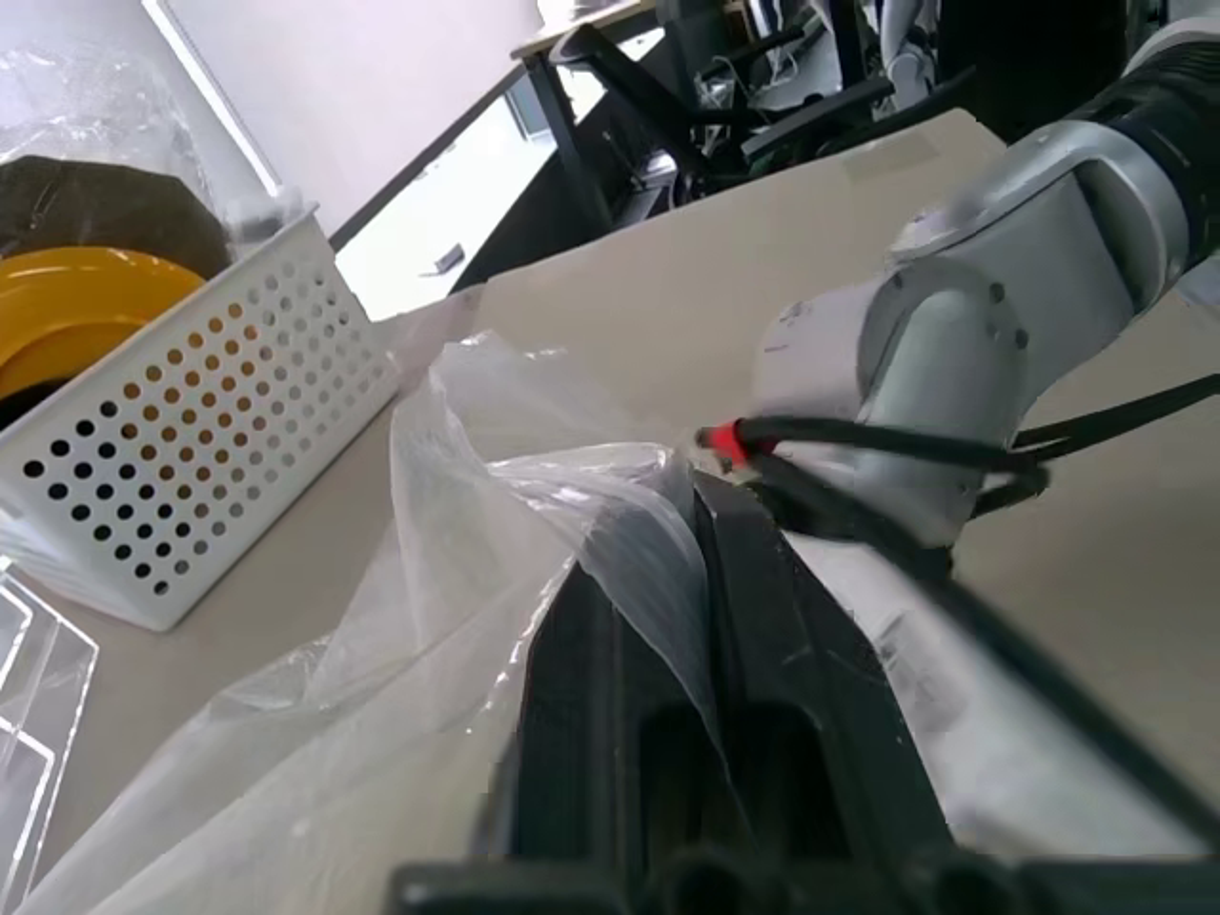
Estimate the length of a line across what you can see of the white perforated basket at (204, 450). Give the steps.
Real size: about 13.7 cm
Edges: (125, 342), (264, 531)
Apparent size = sqrt((264 - 125)^2 + (531 - 342)^2) = 235 px
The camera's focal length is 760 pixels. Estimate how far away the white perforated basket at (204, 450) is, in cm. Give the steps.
Distance = focal length * real size / apparent size = 760 * 13.7 / 235 = 44.3 cm
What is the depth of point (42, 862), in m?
0.336
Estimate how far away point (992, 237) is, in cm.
20.5
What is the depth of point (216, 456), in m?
0.459
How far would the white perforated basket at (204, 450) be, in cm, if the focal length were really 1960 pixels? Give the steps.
Distance = focal length * real size / apparent size = 1960 * 13.7 / 235 = 114.3 cm
